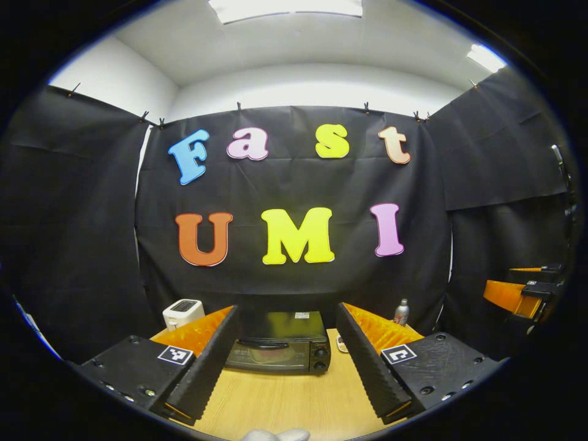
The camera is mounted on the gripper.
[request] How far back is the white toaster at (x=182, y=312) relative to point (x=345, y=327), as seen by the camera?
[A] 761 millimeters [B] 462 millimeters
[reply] B
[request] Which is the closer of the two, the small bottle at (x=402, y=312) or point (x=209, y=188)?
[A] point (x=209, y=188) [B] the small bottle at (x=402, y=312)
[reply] B
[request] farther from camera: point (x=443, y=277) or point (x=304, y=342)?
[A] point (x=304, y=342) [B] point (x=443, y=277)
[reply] B
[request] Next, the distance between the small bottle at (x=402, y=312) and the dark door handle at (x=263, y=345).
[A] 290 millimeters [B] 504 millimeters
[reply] B
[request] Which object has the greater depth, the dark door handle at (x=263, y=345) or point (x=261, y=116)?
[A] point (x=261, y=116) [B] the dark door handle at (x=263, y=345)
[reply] A
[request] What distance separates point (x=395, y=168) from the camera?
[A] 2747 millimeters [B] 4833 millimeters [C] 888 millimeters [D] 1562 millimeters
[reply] C
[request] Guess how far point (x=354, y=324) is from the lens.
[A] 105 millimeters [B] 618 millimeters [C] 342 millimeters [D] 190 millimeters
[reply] A
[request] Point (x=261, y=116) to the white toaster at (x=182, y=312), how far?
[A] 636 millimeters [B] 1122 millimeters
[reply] B
